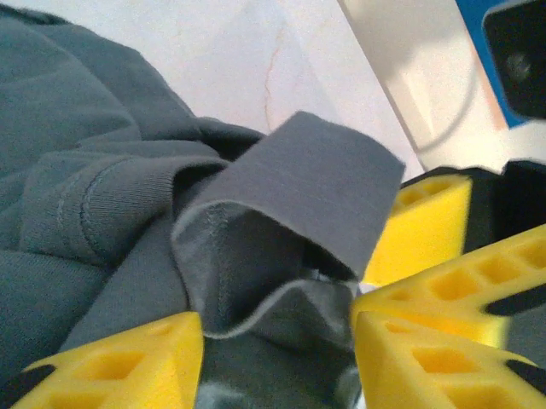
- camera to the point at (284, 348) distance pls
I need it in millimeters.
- 102 mm
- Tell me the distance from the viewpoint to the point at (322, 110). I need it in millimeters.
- 378 mm
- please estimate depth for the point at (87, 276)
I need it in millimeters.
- 98 mm
